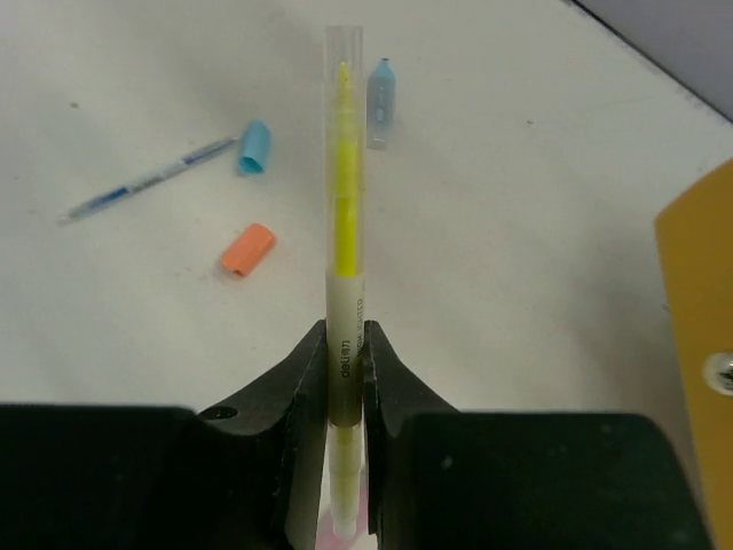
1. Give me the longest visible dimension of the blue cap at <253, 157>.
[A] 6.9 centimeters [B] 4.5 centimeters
B
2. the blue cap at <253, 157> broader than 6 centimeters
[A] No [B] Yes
A
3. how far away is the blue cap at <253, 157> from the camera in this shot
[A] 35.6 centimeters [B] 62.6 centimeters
A
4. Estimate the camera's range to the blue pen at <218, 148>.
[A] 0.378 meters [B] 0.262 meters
A
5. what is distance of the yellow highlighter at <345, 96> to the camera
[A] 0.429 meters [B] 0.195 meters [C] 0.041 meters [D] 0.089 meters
D
